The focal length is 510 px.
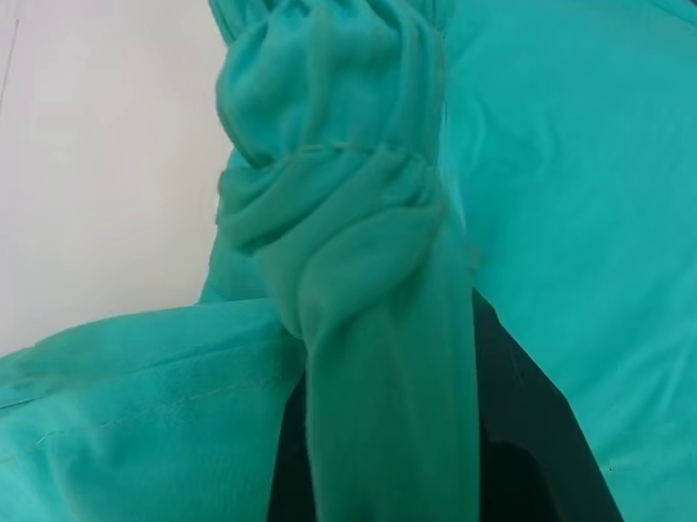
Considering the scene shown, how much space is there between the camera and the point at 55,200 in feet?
0.886

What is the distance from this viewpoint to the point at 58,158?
0.280 metres

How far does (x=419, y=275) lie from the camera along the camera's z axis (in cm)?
6.3

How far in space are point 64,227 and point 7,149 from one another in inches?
2.82

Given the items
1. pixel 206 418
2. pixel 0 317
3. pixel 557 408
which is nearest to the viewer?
pixel 557 408

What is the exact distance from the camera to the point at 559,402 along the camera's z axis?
65 mm

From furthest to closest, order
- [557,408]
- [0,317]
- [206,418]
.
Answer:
1. [0,317]
2. [206,418]
3. [557,408]

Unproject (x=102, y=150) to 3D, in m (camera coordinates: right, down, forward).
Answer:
(-0.135, -0.061, 0.278)

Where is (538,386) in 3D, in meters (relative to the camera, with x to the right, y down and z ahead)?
(0.025, 0.016, 0.065)

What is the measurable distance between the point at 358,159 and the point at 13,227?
267mm

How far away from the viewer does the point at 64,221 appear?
10.41 inches

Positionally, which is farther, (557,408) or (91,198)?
(91,198)

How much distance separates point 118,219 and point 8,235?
0.061 metres

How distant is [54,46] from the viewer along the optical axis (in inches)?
12.35

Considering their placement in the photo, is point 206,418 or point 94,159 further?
point 94,159

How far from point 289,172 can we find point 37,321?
0.229 meters

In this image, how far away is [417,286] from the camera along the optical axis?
6.3cm

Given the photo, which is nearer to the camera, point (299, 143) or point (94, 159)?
point (299, 143)

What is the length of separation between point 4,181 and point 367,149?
28.7 cm

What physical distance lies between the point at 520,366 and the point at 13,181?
0.992 ft

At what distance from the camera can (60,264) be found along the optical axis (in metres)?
0.256

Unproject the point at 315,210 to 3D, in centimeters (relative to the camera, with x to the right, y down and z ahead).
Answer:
(-0.4, -0.6, 6.6)

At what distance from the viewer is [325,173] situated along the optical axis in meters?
0.068
